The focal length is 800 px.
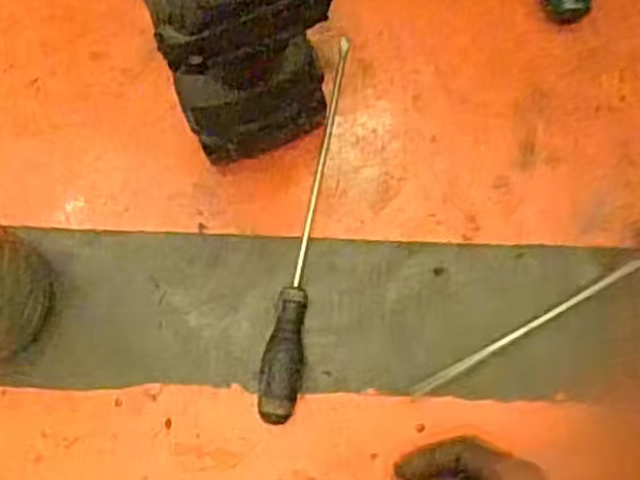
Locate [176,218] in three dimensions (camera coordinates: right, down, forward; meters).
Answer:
(-0.090, -0.013, 0.500)

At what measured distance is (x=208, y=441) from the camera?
475 millimetres

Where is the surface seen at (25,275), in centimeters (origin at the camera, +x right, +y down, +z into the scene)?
(-18.2, 2.2, 48.8)

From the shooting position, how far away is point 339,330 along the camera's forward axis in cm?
49.0

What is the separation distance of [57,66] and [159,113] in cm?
7.6

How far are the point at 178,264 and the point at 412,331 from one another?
0.15 meters

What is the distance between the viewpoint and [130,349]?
0.49 metres

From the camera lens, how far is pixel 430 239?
1.623 feet

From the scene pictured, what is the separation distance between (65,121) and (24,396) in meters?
0.17

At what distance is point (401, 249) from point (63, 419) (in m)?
0.23

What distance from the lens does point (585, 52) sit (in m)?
0.52

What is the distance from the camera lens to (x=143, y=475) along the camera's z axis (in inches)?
18.59

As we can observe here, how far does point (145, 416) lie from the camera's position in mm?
478

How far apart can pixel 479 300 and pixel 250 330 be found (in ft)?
0.47

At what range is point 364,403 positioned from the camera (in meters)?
0.48

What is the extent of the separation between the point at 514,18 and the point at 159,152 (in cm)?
24.7

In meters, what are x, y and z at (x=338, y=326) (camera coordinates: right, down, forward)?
(0.011, 0.053, 0.490)

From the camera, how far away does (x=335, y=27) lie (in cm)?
52.0
